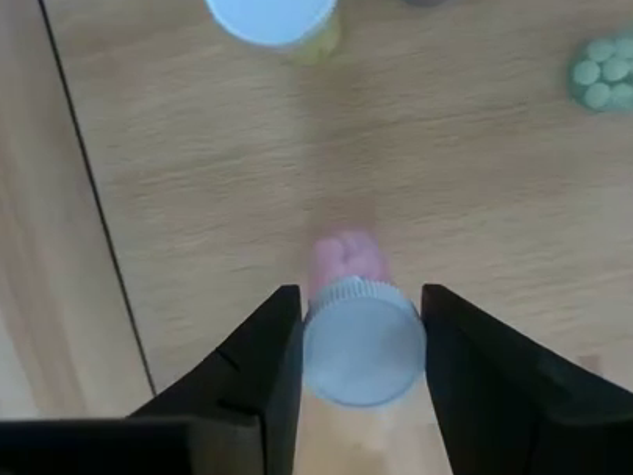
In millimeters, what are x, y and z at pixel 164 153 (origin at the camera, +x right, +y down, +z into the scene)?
(-50, -27, 167)

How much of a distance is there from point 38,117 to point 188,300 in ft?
0.360

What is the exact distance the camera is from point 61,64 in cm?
16.4

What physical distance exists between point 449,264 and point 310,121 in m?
0.065

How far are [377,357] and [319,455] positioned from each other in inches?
6.13

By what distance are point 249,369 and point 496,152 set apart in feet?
0.384

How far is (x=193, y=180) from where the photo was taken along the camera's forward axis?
16.8 centimetres

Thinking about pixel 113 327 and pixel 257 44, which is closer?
pixel 257 44

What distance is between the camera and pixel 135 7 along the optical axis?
0.516 ft

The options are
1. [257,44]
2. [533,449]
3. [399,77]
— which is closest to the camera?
[533,449]

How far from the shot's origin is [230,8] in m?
0.096

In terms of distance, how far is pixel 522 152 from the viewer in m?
0.156

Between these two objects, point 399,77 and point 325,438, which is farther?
point 325,438

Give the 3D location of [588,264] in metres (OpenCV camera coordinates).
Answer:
(0.087, 0.009, 0.162)

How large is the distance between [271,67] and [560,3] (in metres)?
0.087

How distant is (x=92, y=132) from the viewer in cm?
16.8

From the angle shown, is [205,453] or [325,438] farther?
[325,438]

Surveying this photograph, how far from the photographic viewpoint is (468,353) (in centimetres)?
8.0

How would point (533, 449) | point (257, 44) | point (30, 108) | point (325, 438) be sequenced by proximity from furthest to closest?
point (325, 438) → point (30, 108) → point (257, 44) → point (533, 449)

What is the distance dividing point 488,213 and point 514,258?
0.057 ft

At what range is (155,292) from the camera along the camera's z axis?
0.179 meters

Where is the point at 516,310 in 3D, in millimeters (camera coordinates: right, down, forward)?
(66, 24, 167)

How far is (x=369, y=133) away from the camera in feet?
0.522
